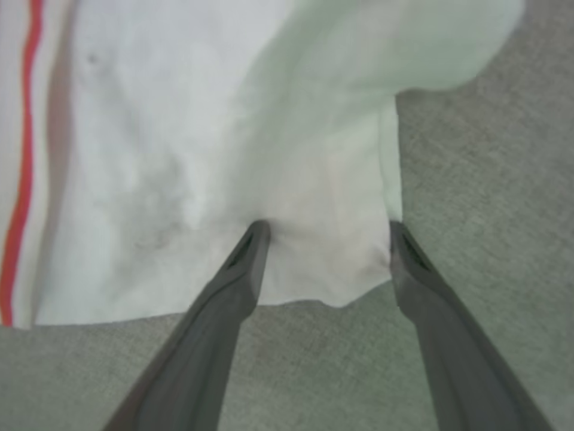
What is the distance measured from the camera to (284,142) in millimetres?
93

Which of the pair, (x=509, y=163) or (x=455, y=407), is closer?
(x=455, y=407)

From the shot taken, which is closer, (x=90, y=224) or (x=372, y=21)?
(x=372, y=21)

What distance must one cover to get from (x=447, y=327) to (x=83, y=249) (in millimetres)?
114

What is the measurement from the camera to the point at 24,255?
10.6cm

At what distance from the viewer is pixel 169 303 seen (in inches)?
4.28

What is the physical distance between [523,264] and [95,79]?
15.2 centimetres

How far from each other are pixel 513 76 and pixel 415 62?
1.21 inches

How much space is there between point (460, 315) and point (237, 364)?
0.264ft

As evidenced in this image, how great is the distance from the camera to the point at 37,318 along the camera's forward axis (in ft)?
0.375

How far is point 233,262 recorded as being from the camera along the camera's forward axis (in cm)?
8.9

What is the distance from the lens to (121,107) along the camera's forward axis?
0.320ft

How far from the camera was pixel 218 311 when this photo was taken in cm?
7.5

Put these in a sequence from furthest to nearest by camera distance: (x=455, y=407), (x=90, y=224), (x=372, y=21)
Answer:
(x=90, y=224), (x=372, y=21), (x=455, y=407)

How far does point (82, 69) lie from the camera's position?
0.094 metres

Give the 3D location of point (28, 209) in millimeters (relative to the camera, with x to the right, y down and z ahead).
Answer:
(-86, -2, 104)

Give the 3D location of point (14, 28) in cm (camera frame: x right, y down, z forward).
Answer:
(-8.1, -5.5, 8.9)

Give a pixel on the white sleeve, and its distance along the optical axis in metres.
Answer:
(192, 149), 0.097 metres
